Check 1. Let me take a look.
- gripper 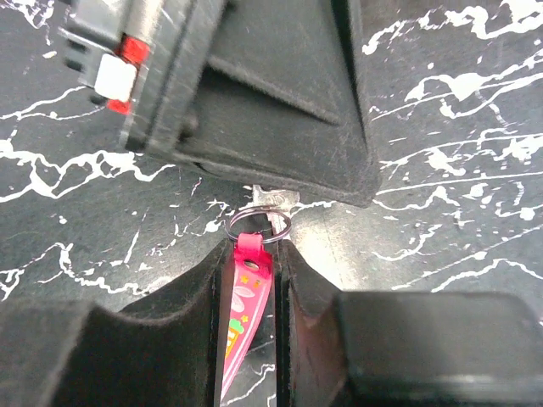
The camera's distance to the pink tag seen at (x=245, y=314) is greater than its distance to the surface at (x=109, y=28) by 77 mm.
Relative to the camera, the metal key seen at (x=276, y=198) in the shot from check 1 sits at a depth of 174 mm.
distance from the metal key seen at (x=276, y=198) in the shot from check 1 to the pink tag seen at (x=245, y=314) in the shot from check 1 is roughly 60 mm
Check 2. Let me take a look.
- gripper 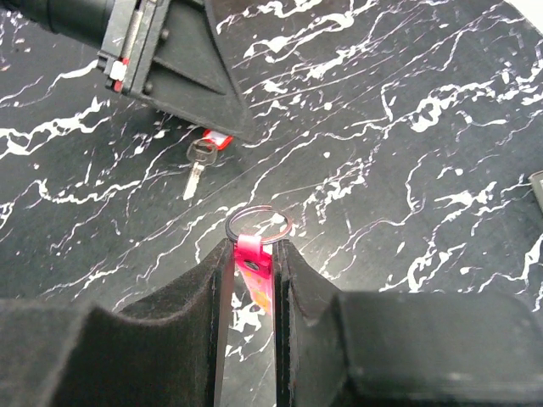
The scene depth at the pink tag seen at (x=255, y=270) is 148 mm.
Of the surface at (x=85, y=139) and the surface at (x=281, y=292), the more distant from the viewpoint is the surface at (x=85, y=139).
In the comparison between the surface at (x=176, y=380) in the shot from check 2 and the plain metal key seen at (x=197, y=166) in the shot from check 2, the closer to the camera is the surface at (x=176, y=380) in the shot from check 2.
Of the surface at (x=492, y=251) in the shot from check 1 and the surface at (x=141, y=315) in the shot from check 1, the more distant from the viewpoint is the surface at (x=492, y=251) in the shot from check 1.
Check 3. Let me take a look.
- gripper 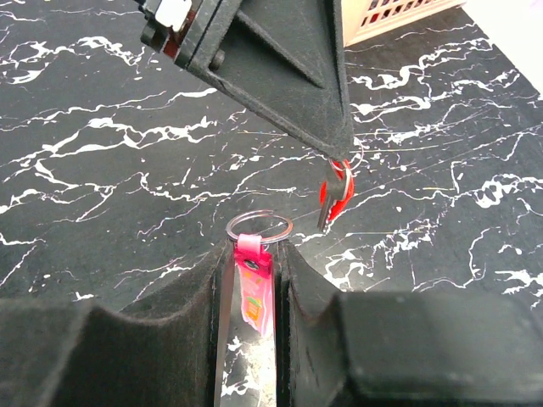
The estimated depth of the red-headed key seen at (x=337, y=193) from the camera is 166 mm.
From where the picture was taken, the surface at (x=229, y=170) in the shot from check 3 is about 309 mm away.
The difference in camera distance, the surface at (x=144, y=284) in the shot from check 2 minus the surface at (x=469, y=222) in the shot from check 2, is -40 mm.
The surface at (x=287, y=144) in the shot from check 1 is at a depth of 97 mm.
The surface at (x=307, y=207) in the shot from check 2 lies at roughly 285 mm from the camera.
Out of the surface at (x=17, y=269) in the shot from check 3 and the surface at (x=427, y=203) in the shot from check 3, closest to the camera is the surface at (x=17, y=269) in the shot from check 3.
